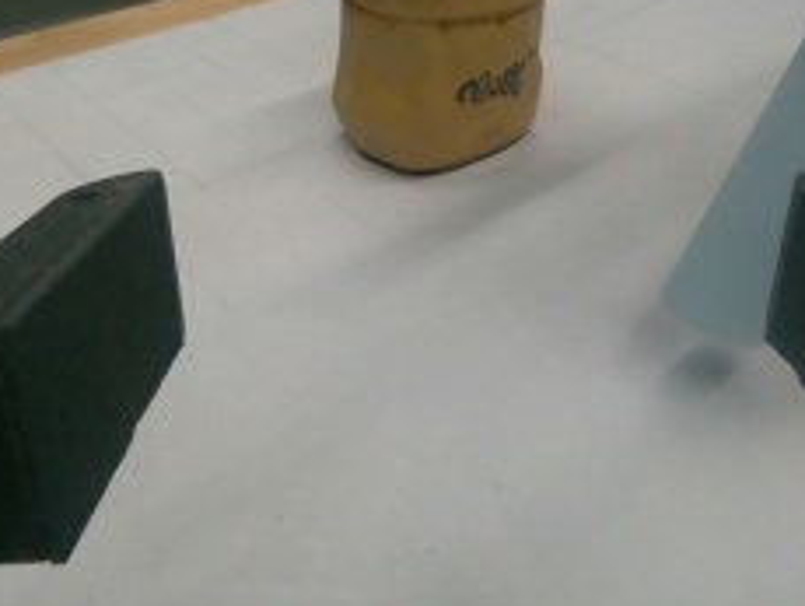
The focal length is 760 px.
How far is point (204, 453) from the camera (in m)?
0.188
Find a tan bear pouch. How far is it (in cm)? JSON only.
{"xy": [439, 40], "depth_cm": 26.0}
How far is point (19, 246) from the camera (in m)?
0.080
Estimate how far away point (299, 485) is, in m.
0.181
